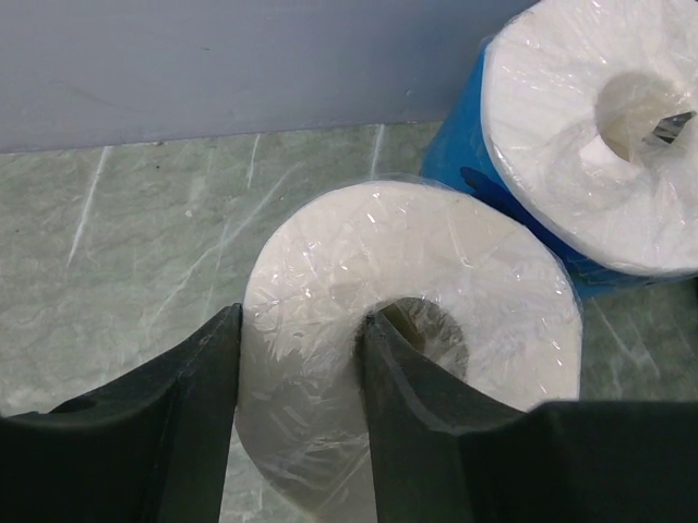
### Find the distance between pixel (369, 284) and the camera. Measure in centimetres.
Approximately 13.6 cm.

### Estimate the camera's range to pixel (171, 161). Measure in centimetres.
Approximately 24.8 cm.

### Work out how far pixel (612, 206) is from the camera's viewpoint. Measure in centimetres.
Approximately 15.8 cm.

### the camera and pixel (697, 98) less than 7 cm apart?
No.

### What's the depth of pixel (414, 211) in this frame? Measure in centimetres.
Approximately 14.1 cm.

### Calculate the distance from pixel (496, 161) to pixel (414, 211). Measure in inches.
Approximately 1.6 in.

